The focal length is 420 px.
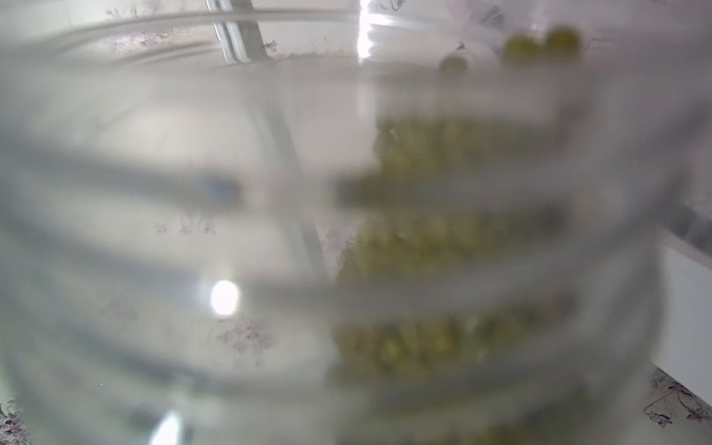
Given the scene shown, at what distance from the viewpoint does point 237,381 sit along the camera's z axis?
180 mm

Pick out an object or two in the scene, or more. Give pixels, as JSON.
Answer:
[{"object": "jar", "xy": [184, 245]}]

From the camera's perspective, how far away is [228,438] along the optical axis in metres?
0.240

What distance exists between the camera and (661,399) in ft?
1.918

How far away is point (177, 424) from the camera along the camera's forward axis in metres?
0.243

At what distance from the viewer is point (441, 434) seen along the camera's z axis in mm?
82

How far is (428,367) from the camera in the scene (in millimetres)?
202
